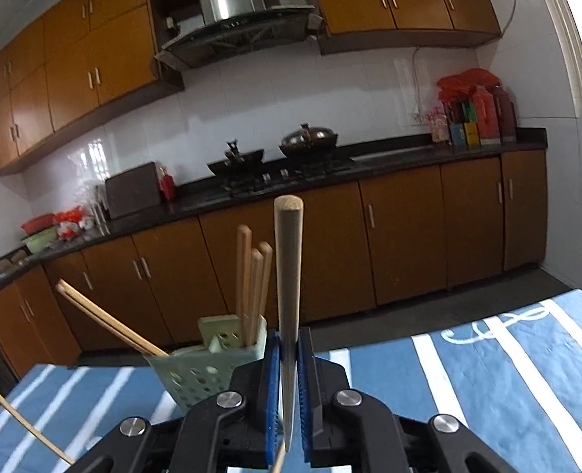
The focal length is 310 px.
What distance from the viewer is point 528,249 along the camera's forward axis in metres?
1.430

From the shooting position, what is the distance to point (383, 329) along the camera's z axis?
1428 millimetres

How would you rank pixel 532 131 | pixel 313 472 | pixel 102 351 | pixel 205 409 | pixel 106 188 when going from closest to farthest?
pixel 205 409 < pixel 313 472 < pixel 532 131 < pixel 102 351 < pixel 106 188

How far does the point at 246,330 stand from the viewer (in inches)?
10.39

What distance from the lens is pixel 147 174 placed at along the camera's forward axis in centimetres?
184.3

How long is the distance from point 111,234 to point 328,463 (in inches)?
65.24

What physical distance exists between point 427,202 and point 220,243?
3.260ft

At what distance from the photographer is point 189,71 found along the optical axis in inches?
67.85

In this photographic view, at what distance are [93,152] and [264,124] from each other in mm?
1245

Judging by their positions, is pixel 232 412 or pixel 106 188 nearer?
pixel 232 412

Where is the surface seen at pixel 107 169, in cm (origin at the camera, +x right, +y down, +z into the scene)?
(-128.0, -49.0, 189.2)

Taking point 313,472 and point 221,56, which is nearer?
point 313,472

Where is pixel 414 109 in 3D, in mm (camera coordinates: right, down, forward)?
(782, -817, 1770)

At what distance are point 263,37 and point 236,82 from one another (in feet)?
1.171

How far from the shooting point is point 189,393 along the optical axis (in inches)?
11.99

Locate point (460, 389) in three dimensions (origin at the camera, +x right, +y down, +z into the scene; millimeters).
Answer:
(213, 186, 315)

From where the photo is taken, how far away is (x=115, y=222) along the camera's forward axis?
5.672ft

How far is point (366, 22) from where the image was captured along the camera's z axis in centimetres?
131.3

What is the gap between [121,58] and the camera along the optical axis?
1.344 metres

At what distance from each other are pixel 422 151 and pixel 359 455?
1776 millimetres

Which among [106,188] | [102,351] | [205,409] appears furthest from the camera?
[106,188]

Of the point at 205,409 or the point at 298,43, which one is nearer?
the point at 205,409

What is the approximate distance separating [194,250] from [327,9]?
1.405 meters
